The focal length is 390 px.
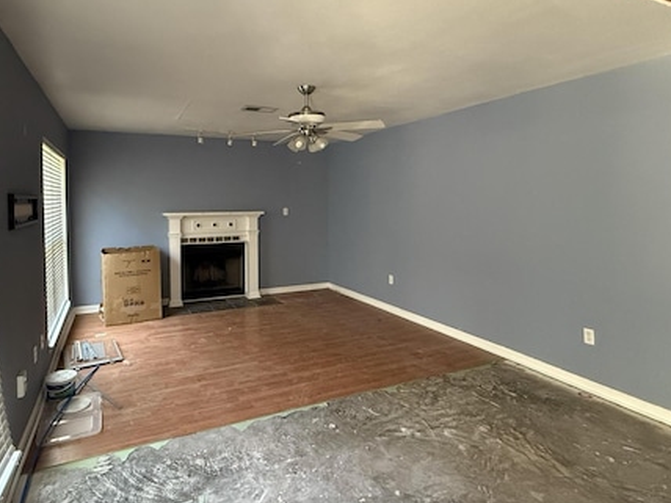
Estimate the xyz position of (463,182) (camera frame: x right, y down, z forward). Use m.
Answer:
(1.29, -0.76, 4.25)

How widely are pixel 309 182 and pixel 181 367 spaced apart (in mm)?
3680

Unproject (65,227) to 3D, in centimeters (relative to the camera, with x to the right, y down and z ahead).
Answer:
(-328, -29, 436)

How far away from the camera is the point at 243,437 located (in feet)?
8.29

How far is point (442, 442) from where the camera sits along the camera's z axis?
8.70 ft

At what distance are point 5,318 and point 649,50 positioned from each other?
4.23m

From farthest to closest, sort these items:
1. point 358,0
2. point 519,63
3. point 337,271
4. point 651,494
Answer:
point 337,271
point 519,63
point 651,494
point 358,0

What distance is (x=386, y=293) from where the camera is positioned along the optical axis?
17.9 feet

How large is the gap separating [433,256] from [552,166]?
1.60 m

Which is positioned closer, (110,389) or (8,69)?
(8,69)

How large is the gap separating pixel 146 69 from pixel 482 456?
3.32m

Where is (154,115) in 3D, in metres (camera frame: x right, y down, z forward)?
(-2.01, -1.51, 3.96)

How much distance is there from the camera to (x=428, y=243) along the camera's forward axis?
4747 mm

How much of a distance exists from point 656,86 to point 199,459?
12.4 ft

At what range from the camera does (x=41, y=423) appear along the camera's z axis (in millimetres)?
2512

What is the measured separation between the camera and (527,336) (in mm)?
3840

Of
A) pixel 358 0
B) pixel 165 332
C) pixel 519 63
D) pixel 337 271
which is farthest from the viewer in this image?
pixel 337 271

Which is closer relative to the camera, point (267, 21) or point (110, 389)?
point (267, 21)

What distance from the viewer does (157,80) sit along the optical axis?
2.83 meters

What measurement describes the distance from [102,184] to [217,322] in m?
2.41

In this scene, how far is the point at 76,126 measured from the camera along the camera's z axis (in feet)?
14.5

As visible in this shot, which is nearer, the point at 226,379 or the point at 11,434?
the point at 11,434

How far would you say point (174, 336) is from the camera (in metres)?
4.27
